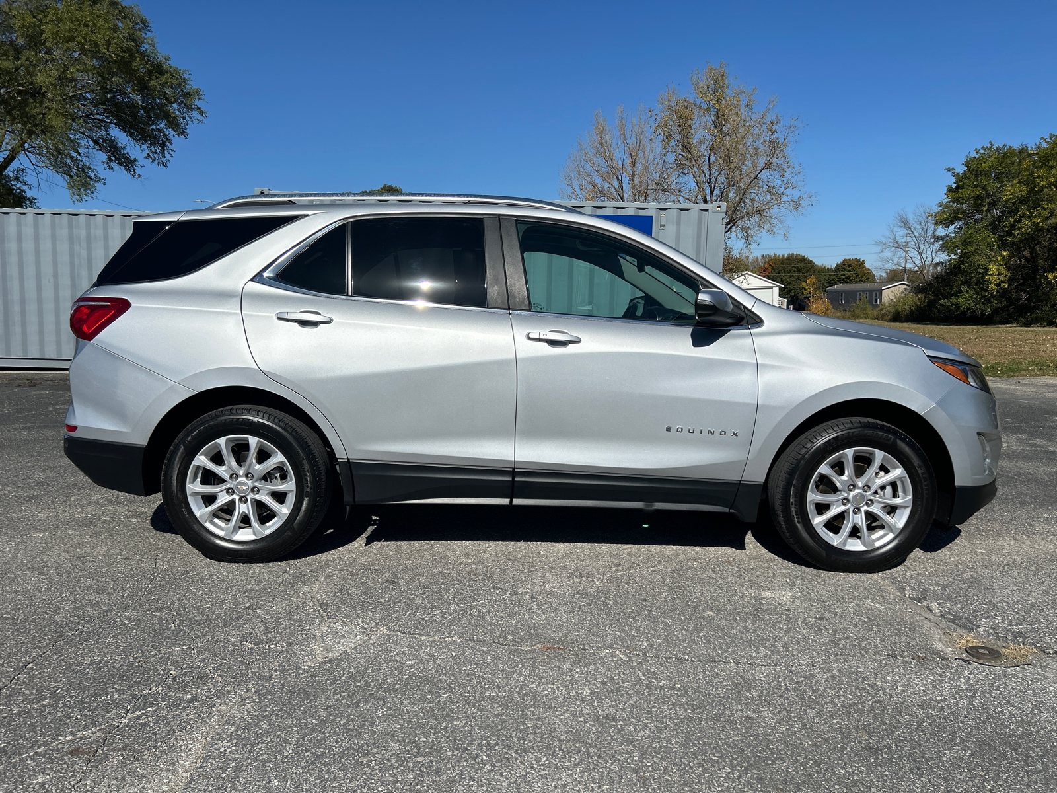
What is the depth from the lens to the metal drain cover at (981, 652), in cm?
305.3
